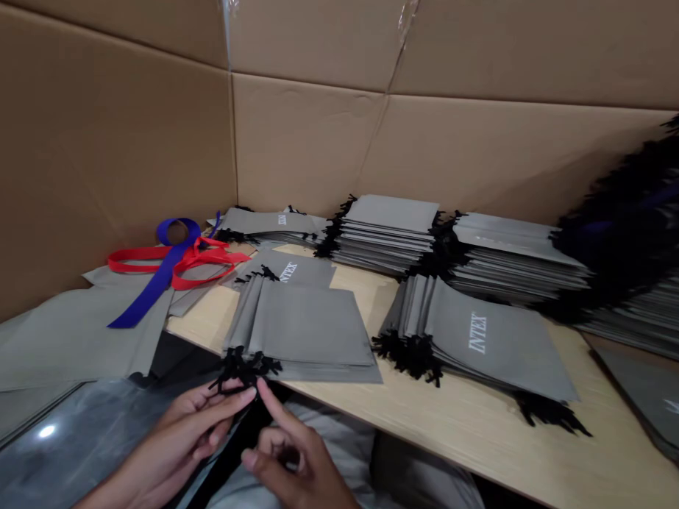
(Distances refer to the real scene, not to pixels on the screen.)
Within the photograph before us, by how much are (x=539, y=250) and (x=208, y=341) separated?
0.612m

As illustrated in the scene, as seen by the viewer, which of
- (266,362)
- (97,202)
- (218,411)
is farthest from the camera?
(97,202)

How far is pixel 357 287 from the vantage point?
1.633ft

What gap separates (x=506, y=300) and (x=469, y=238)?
17.1 centimetres

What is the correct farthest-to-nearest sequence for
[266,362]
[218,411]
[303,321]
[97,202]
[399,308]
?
[97,202], [399,308], [303,321], [266,362], [218,411]

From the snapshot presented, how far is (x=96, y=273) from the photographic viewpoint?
1.072ft

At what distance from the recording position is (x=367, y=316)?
0.432m

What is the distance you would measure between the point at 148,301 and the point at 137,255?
141 mm

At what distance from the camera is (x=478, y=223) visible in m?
0.576

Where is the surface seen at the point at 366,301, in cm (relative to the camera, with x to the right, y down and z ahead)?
(5.0, 12.1, 46.6)

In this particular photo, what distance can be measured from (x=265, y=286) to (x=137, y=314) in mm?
198

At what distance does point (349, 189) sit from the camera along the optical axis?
70.8cm

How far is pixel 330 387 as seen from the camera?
11.93 inches

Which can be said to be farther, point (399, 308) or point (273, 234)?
point (273, 234)

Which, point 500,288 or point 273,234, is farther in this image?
point 273,234

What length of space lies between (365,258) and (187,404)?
0.424m

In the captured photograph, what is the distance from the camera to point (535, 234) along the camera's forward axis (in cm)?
56.3

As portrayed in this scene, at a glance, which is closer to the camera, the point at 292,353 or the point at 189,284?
the point at 292,353

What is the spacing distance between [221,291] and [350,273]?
28.1 centimetres

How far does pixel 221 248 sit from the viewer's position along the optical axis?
1.539 feet

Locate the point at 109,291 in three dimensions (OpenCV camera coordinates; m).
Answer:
(-0.374, 0.082, 0.319)

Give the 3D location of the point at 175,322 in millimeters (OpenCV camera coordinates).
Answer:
(-253, 141, 323)

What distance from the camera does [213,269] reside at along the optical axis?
1.418 feet
